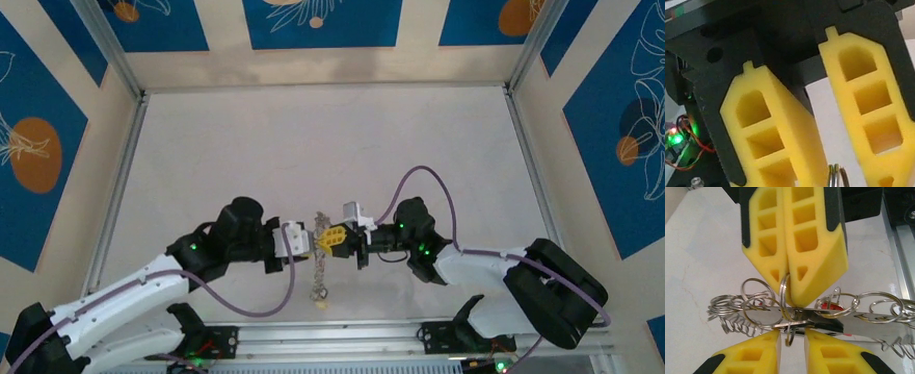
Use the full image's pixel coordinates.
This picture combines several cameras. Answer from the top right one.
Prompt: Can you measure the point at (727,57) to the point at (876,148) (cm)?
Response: Roughly 5.9 cm

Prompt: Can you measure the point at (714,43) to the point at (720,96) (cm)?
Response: Roughly 2.0 cm

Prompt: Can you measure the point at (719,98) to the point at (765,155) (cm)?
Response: Roughly 2.4 cm

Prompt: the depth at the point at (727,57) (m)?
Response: Roughly 0.125 m

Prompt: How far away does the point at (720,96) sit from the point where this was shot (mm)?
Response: Roughly 122 mm

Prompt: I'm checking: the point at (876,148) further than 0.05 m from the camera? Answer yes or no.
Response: Yes

